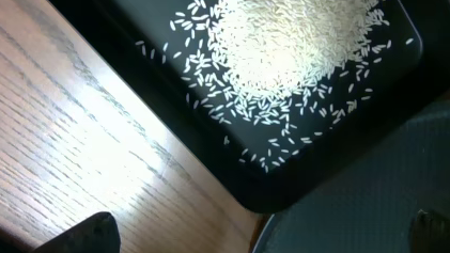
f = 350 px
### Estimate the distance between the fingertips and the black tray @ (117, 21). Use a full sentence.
The straight-line distance between the gripper tips and the black tray @ (117, 21) is 19.0 centimeters.

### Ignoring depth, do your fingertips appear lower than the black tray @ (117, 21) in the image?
Yes.

